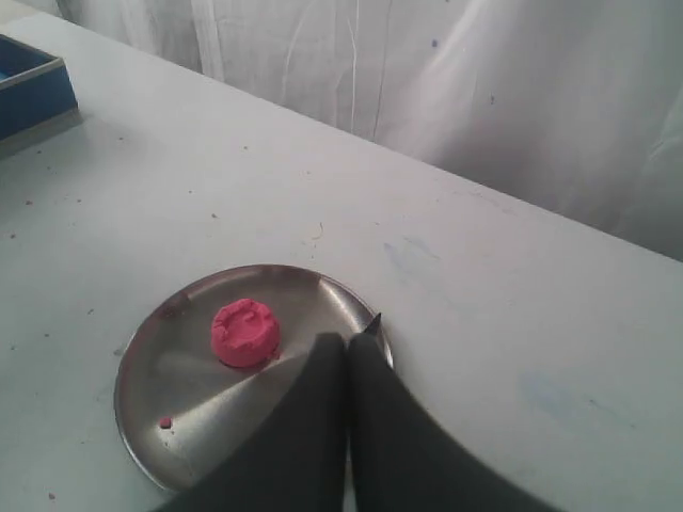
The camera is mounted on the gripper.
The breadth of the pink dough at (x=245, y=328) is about 6.6 cm.
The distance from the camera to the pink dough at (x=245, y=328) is 52.5 cm.
